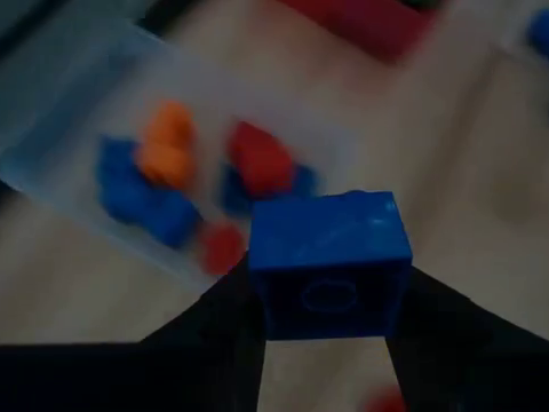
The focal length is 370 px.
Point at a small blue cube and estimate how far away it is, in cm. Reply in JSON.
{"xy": [328, 250], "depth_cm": 7.2}
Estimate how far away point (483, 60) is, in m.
0.33
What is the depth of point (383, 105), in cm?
31.1
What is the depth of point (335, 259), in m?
0.07
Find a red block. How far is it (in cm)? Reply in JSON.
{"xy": [262, 160], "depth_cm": 23.2}
